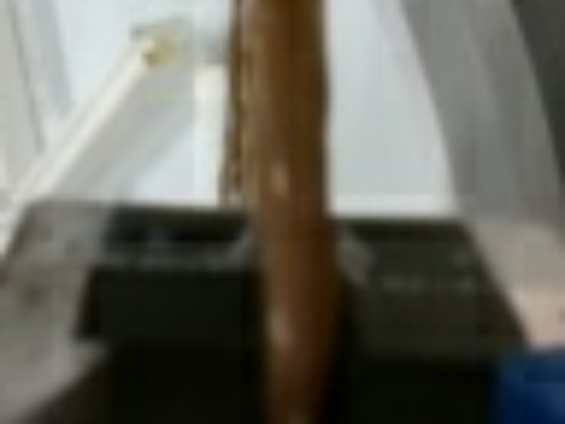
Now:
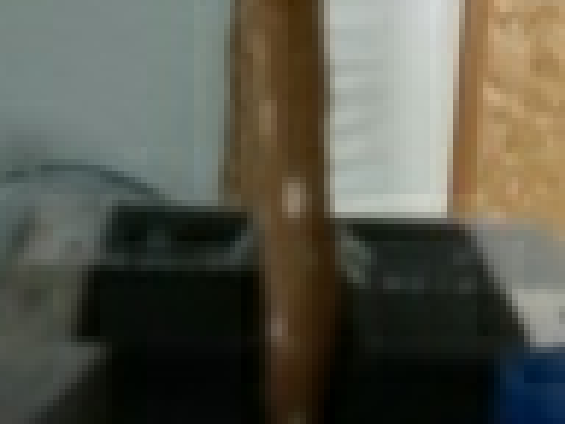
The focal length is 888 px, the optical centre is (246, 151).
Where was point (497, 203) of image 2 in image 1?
out of view
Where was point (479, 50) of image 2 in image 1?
out of view
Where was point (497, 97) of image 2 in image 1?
out of view
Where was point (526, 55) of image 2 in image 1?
out of view
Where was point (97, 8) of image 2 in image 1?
out of view
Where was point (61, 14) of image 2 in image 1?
out of view
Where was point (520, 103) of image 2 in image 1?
out of view
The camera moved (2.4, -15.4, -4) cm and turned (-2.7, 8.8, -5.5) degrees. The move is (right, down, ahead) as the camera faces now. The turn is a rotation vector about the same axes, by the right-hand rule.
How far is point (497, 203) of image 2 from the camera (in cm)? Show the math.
In image 1: out of view, so can't triangulate
Depth ~ 17.7 cm
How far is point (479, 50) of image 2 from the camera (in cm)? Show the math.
In image 1: out of view, so can't triangulate
Depth ~ 17.4 cm
